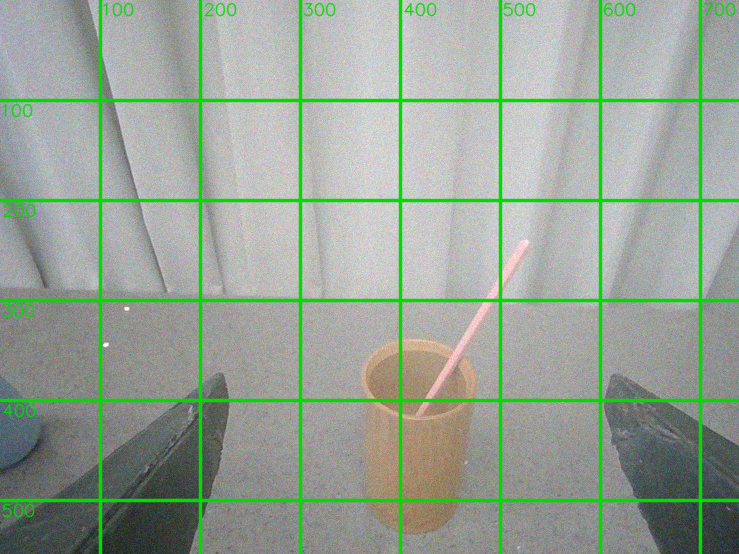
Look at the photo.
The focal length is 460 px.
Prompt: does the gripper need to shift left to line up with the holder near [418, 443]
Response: no

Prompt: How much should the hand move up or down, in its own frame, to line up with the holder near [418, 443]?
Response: 0.173 m down

